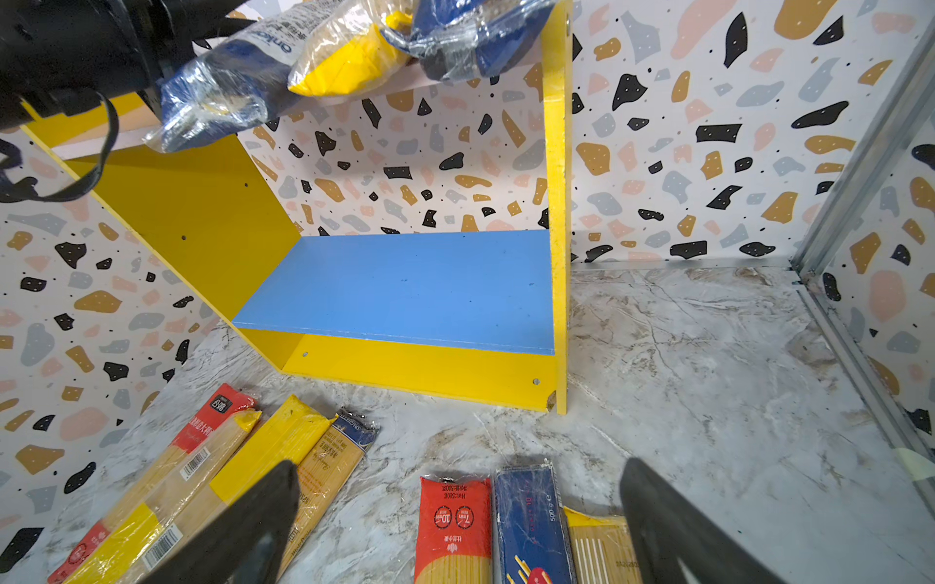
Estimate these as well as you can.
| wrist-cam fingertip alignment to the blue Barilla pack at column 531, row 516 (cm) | right by 7.6 and down by 26.5 |
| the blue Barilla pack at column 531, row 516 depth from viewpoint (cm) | 34.2 |
